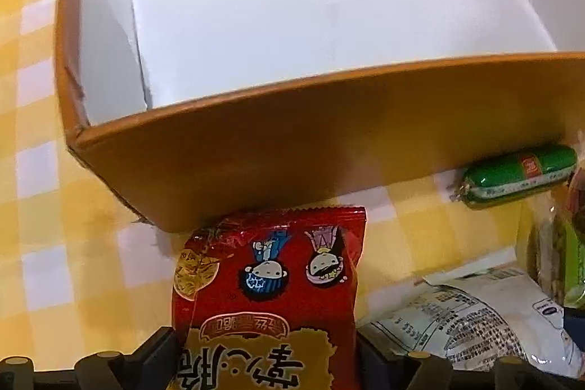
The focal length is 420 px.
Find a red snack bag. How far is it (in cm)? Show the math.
Position in the image: (266, 312)
Opposite edges: (172, 323), (356, 333)
Apparent size = √((356 − 172)² + (333 − 323)²) = 184 px
Actual size ≈ 6.6 cm
Depth = focal length × actual size ÷ apparent size = 420 × 6.6 ÷ 184 = 15.1 cm
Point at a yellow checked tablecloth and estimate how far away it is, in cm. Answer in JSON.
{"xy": [1, 199], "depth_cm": 20.5}
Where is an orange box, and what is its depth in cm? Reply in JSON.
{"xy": [367, 126], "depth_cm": 12.7}
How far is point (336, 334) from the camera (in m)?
0.139
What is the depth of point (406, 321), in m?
0.157
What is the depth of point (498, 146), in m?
0.181
